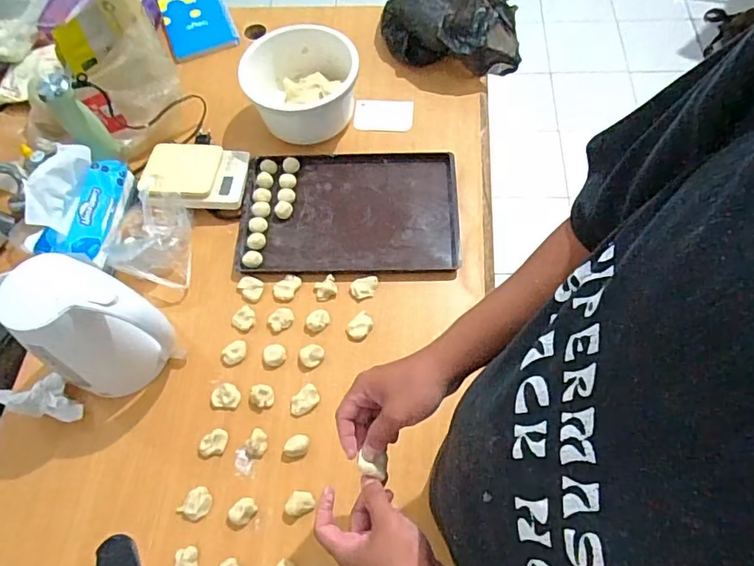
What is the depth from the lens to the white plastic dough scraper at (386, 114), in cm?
98.2
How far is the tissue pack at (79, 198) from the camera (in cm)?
82.5
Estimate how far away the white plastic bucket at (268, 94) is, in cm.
94.2
